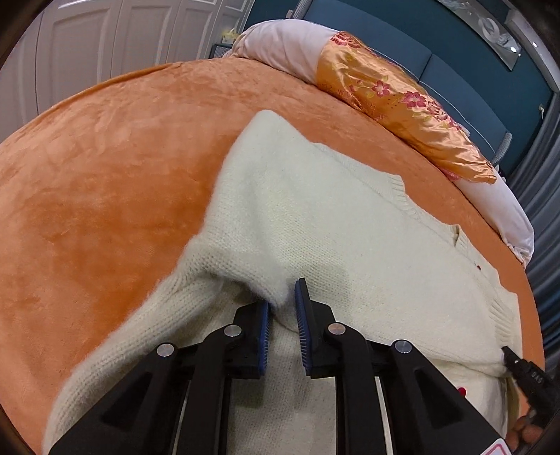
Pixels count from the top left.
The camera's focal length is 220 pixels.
The surface at (x=382, y=231) and the surface at (x=182, y=175): which of them is farther from the lens? The surface at (x=382, y=231).
How far off is the surface at (x=108, y=175) from whoever took this picture? Roughly 12.6 cm.
Estimate the camera's range to the surface at (x=259, y=296). Roughly 10.2 cm.
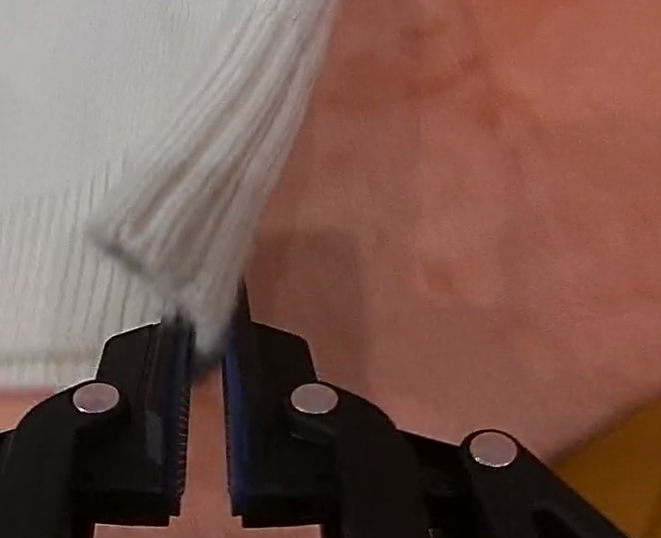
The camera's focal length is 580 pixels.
The surface at (x=466, y=196) and the surface at (x=74, y=457): which of them is farther from the lens? The surface at (x=466, y=196).
How far off is the surface at (x=73, y=38) from whoever took this picture? Roughly 21.9 cm.
Estimate the camera's range to the surface at (x=637, y=107). Roughly 16.7 cm.
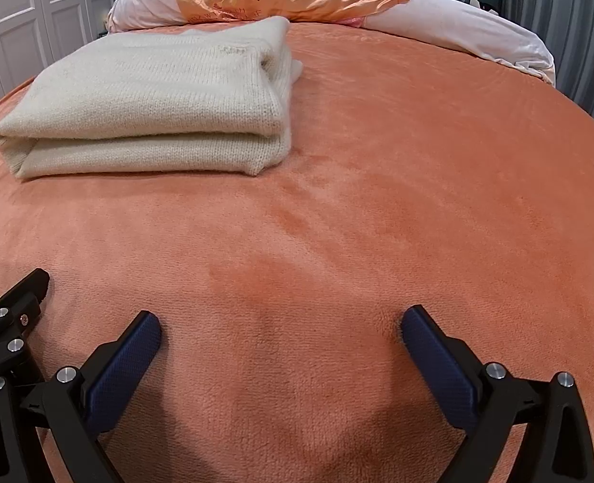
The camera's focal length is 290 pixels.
The surface at (x=204, y=206) and the surface at (x=365, y=152): which of them is farther from the lens? The surface at (x=365, y=152).
How far off is the surface at (x=205, y=49) from whoever took this picture? Roughly 18.3 cm.
Estimate the camera's range to the surface at (x=46, y=149). Roughly 15.5 cm.
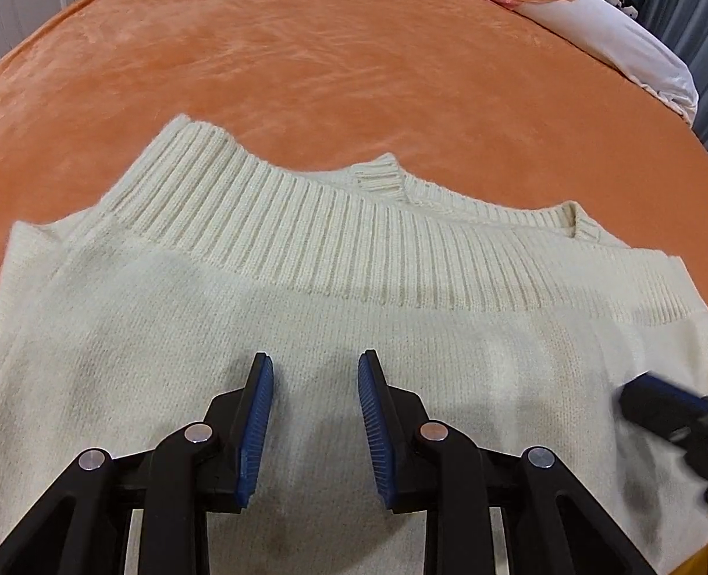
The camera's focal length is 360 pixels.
The surface at (x=412, y=446) and the surface at (x=465, y=310): which of them is farther from the lens? The surface at (x=465, y=310).
How far off is the surface at (x=301, y=53) from whoever took this picture? Roughly 28.3 cm.
Estimate the camera's range to the surface at (x=534, y=450). Roughly 7.1 cm.
